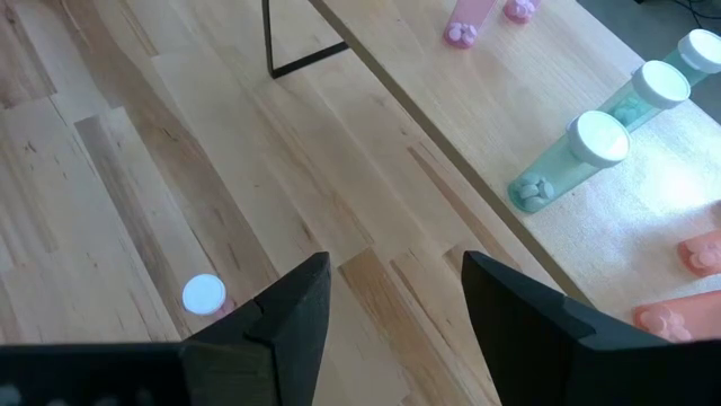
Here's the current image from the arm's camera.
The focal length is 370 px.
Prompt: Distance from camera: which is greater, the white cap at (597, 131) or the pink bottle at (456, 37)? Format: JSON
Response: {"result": "pink bottle"}

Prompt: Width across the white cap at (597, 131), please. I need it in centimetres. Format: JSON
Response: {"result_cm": 2.7}

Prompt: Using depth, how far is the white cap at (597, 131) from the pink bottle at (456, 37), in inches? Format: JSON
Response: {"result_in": 5.3}

